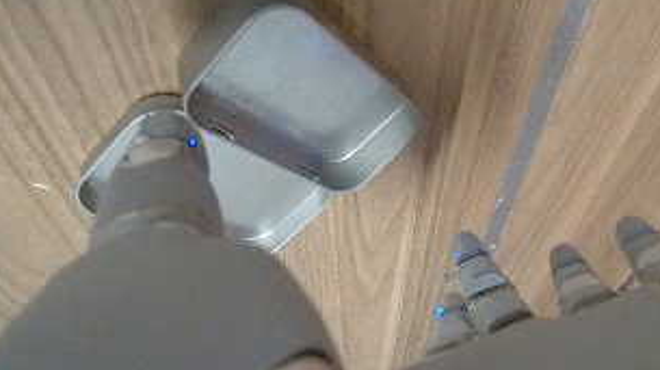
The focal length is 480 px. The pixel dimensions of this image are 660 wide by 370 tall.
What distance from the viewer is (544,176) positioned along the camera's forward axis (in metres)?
0.32

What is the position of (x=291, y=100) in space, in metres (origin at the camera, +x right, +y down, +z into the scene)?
(-0.014, -0.034, 0.222)

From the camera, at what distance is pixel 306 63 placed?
210 mm

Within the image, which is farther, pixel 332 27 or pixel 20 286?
pixel 20 286

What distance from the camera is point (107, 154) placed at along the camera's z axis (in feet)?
0.69

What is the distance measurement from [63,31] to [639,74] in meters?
0.29

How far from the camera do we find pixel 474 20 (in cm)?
21.5

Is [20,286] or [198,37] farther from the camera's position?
[20,286]

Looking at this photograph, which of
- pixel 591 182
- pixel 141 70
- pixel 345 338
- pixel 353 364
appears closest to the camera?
pixel 141 70

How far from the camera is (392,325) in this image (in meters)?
0.41

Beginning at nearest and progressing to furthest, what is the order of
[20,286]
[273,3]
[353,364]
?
[273,3], [20,286], [353,364]

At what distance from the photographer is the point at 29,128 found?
0.20 m

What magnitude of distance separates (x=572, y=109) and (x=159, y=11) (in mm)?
226

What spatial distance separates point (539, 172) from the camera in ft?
1.04

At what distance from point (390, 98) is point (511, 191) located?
0.14 meters

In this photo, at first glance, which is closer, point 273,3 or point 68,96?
point 273,3

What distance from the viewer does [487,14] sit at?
0.703ft

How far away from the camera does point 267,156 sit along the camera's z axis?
219mm

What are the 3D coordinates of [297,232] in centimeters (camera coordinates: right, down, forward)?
(-1.5, 2.4, 27.4)

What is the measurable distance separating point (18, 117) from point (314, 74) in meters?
0.10

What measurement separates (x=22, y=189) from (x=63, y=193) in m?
0.01

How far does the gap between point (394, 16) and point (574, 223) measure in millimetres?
280

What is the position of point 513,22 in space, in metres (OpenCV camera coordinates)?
(0.089, -0.073, 0.221)
